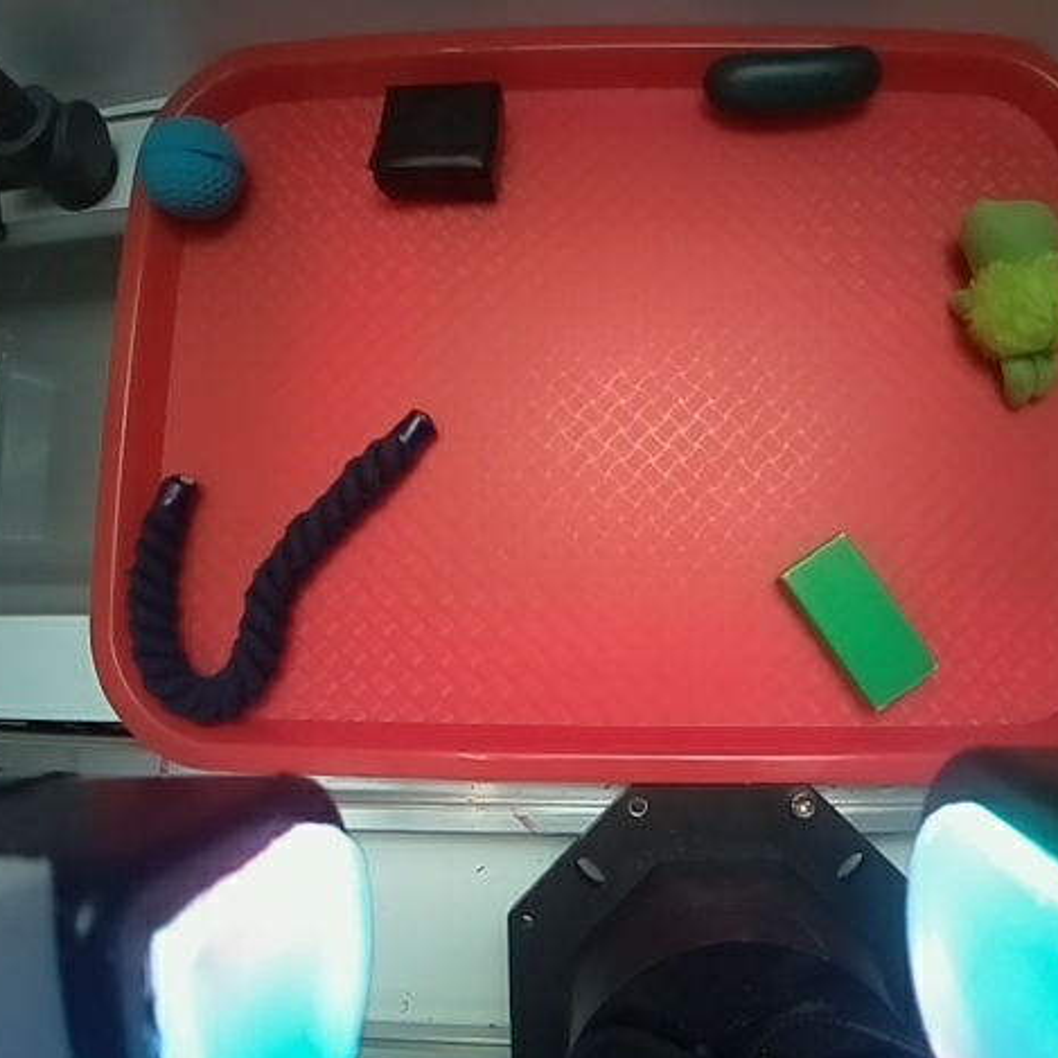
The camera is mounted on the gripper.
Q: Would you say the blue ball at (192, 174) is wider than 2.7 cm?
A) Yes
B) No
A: A)
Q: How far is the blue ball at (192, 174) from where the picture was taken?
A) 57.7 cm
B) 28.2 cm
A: B)
